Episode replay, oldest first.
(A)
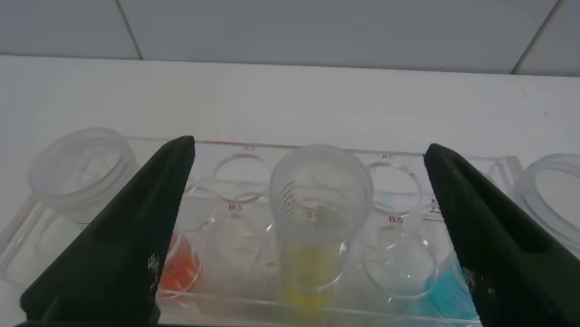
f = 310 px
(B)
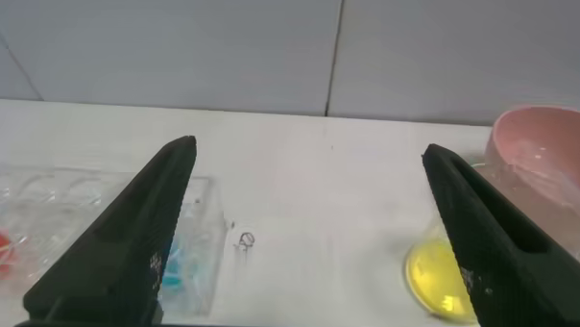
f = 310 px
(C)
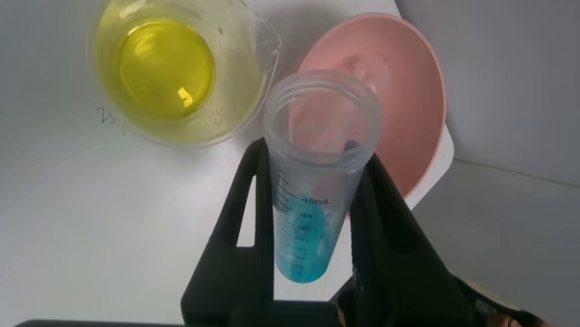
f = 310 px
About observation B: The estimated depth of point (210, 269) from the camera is 10.5 in.
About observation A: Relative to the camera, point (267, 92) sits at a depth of 12.0 in.
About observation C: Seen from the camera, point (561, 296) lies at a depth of 17.1 in.
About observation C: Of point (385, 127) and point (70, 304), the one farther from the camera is point (385, 127).
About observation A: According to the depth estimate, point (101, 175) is 4.2 in from the camera.
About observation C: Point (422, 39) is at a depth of 9.4 in.
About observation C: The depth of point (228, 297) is 2.6 in.
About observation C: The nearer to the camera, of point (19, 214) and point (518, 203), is point (19, 214).
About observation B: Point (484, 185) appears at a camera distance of 3.7 in.
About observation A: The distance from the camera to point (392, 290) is 7.3 in.
